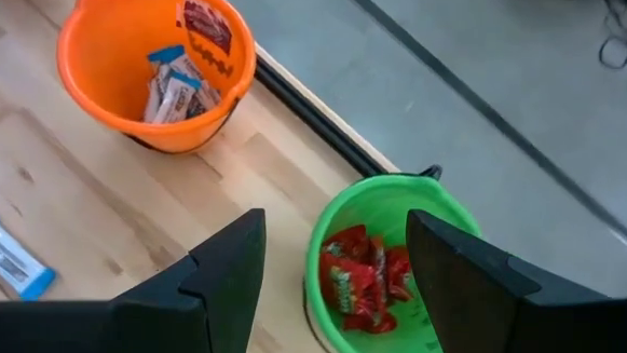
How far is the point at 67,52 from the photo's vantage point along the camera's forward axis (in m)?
0.296

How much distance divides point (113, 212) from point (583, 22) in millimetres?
2527

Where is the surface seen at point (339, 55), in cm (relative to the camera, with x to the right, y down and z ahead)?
(11.6, -53.8, 155.8)

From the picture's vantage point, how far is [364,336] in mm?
364

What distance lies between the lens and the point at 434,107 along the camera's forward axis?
1575mm

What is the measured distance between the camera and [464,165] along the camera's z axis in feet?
4.948

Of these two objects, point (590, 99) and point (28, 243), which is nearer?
point (28, 243)

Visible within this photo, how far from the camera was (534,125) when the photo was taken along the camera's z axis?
1.660 meters

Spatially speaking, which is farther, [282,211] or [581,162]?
[581,162]

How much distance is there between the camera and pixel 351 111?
4.844ft

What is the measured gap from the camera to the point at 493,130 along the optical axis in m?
1.604

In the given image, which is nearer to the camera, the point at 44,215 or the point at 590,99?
the point at 44,215

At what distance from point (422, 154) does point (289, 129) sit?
3.703 ft

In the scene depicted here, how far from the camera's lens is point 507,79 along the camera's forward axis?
1718 millimetres

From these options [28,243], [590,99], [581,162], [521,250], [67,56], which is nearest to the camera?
[67,56]

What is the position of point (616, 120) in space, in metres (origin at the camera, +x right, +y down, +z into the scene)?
(1.548, -0.286, 1.778)

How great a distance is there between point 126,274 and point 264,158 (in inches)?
7.90

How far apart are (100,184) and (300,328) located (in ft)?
0.909

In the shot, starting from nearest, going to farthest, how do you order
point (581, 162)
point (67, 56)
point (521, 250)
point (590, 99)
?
point (67, 56) → point (521, 250) → point (581, 162) → point (590, 99)

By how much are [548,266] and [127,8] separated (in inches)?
65.79

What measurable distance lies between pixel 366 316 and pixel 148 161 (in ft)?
0.989

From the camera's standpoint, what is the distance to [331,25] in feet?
5.262

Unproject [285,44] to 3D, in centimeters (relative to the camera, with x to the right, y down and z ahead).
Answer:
(-12.1, -57.1, 151.4)
